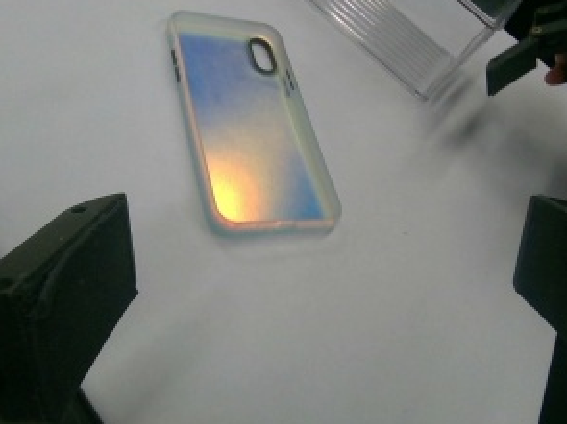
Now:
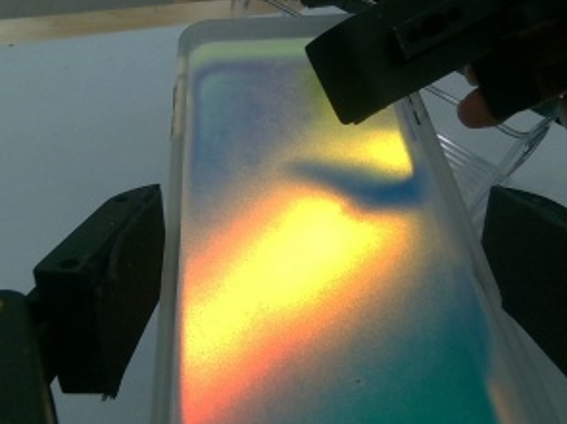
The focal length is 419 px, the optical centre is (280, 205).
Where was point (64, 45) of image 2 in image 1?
out of view
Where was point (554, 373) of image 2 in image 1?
[487, 215]
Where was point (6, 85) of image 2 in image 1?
out of view
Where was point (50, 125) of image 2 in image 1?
out of view
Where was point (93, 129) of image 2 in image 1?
out of view
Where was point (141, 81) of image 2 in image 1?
out of view
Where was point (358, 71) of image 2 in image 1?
moved
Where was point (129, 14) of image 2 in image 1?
out of view
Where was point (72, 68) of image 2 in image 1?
out of view
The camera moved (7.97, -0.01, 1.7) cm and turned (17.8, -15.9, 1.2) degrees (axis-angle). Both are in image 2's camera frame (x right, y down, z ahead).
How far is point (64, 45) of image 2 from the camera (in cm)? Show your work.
In image 1: out of view, so can't triangulate
Depth ≈ 35.3 cm
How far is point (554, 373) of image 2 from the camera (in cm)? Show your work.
In image 1: (487, 215)
Lens distortion: small
Corrected for the turn = (487, 215) rotated by (-17.8, 15.9, -1.2) degrees = (684, 362)
Parallax in x = 684 - 554 = 130 px
Pixels from centre = 684 - 280 = 404 px
Depth = (focal length × move right - pixels from centre × move ahead) / parallax = (419 × 7.97 - 404 × 1.7) / 130 = (3339.43 - 686.8) / 130 = 2652.63 / 130 = 20.4 cm
